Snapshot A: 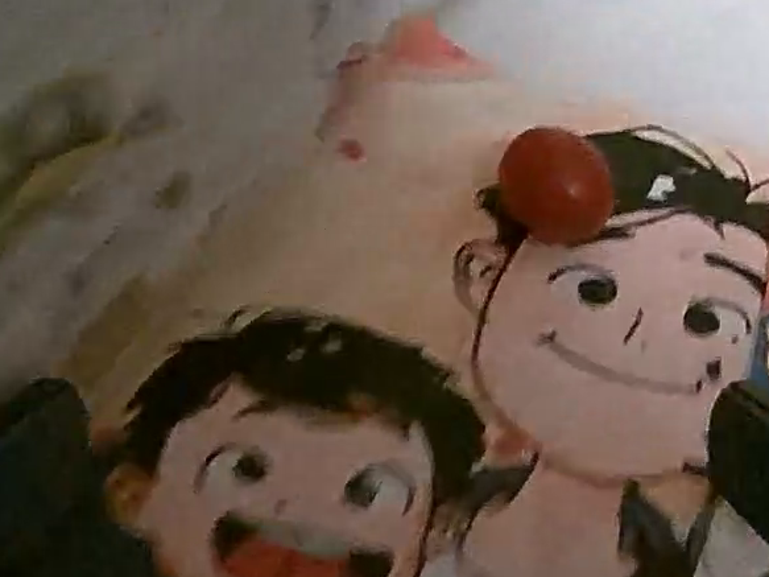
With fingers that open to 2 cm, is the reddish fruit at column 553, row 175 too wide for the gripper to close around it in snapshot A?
Yes
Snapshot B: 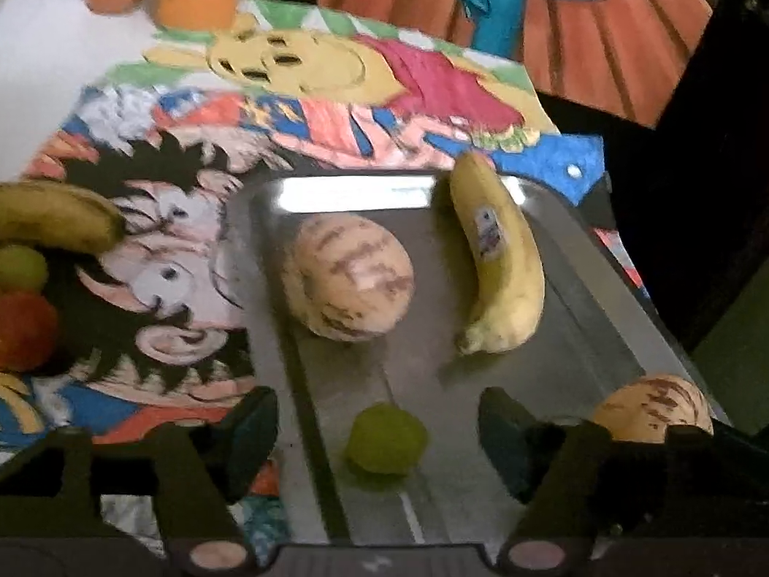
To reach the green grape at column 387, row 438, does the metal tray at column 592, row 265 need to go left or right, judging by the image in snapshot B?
Left
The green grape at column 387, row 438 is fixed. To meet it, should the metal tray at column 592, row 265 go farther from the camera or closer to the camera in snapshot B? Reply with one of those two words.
Closer
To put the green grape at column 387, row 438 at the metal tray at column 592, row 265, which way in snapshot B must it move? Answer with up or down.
Up
